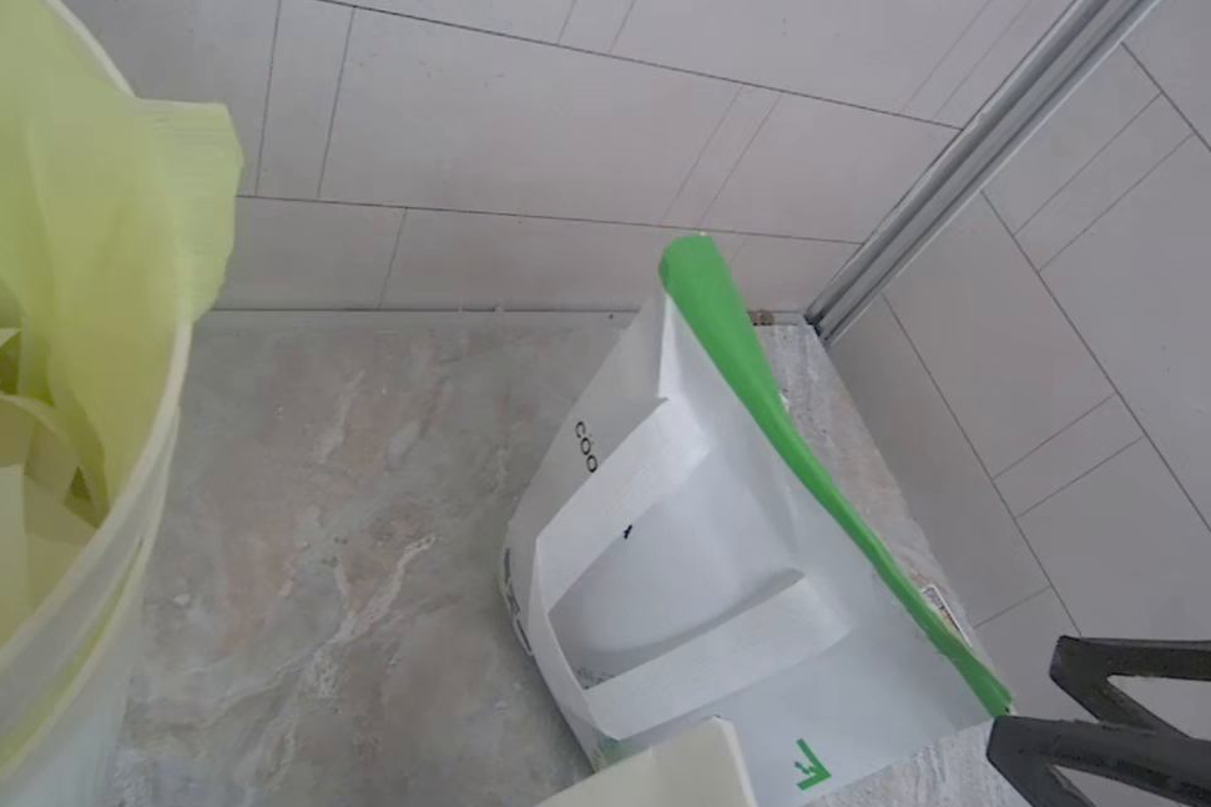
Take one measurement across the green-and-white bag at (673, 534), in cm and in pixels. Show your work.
Real size ~ 18.7 cm
Edges: (582, 395), (838, 785)
Size in pixels = sqrt((838 - 582)**2 + (785 - 395)**2) = 467 px
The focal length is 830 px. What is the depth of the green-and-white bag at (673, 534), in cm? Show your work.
Distance = focal length * real size / size in pixels = 830 * 18.7 / 467 = 33.2 cm
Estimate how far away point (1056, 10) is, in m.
0.60
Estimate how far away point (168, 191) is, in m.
0.19
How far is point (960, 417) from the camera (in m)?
0.73
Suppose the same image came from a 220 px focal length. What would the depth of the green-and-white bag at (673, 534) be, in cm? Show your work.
Distance = focal length * real size / size in pixels = 220 * 18.7 / 467 = 8.8 cm
